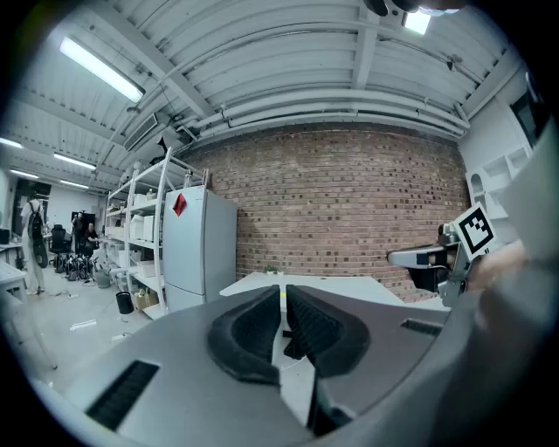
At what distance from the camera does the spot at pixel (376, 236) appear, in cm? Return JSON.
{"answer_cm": 112.1}
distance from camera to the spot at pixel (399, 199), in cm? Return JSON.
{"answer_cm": 108.9}
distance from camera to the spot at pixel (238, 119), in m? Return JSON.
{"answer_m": 1.282}
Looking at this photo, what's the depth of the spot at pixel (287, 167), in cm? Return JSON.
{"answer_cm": 137.9}
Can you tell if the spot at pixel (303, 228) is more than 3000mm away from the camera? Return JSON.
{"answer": false}
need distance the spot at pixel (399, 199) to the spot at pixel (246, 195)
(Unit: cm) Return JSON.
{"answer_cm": 167.4}
